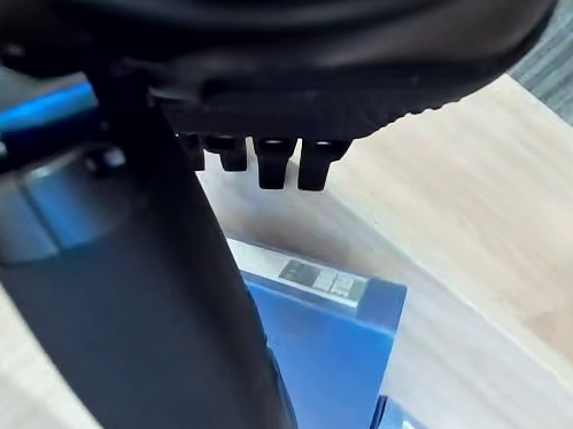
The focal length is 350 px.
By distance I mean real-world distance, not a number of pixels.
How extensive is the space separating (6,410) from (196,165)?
0.377 metres

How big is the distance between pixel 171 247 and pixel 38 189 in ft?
0.063

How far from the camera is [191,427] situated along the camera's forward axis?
0.221 ft

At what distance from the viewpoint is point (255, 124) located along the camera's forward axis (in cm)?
7.3

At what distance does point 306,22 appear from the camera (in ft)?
0.155

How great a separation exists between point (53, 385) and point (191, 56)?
17.16 inches

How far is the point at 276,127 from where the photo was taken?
7.6 cm

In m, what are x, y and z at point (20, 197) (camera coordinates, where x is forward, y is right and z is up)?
(0.042, -0.034, 0.002)

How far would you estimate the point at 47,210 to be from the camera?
4.3cm

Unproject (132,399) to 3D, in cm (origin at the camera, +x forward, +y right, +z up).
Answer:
(6.1, -2.7, -3.3)

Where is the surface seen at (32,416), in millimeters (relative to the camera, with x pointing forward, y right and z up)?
(337, -253, -202)

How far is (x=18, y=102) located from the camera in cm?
4.4

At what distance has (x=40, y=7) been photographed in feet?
0.136

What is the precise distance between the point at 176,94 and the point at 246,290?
0.041 metres

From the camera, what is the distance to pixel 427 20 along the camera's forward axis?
5.0 cm

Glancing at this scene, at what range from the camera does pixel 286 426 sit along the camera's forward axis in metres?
0.086

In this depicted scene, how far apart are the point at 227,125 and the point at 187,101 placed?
1.7 cm

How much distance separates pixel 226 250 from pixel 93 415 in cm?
3.8
